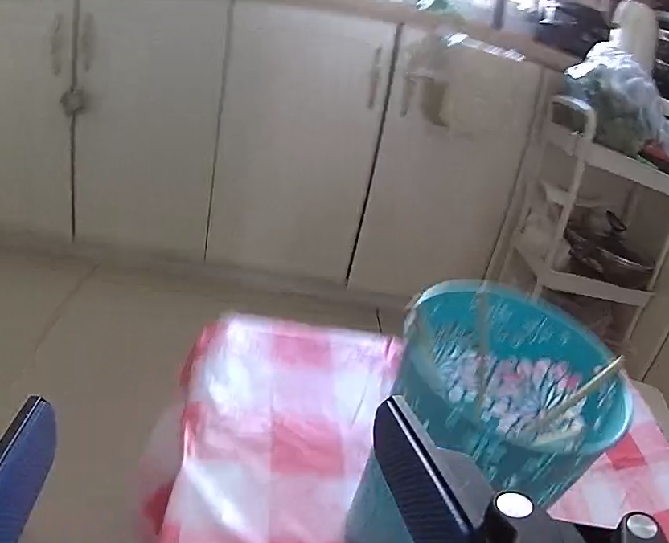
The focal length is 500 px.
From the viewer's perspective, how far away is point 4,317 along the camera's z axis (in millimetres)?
956

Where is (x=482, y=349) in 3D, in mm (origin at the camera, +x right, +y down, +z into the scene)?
(83, 42, 263)

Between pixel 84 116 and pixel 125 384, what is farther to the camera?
pixel 84 116

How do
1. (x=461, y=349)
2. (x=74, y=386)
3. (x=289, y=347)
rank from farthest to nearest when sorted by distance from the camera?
(x=74, y=386)
(x=289, y=347)
(x=461, y=349)

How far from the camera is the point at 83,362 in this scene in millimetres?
915

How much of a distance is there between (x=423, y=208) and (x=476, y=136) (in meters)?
0.219

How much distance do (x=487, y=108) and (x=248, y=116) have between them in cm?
53.0

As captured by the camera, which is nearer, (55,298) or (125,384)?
(125,384)

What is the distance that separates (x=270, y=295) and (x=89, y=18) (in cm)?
83.6

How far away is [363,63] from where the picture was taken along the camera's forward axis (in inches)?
40.45

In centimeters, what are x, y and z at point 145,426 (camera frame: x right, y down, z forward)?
(-33.6, 28.9, 82.5)

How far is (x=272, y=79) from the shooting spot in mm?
1034

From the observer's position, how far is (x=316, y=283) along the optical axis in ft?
4.244

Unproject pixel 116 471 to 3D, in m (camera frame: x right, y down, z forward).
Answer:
(-0.352, 0.343, 0.724)

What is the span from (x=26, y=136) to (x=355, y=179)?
32.68 inches

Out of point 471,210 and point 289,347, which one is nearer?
point 289,347

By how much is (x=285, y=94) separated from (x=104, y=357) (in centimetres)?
69.9

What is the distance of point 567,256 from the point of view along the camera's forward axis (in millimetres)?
1022

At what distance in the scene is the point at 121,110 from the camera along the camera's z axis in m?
1.039

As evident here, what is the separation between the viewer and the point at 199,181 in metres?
1.143

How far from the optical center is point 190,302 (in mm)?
1189

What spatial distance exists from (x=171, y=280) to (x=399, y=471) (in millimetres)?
1235

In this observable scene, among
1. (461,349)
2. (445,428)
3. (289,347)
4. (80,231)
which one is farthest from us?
(80,231)
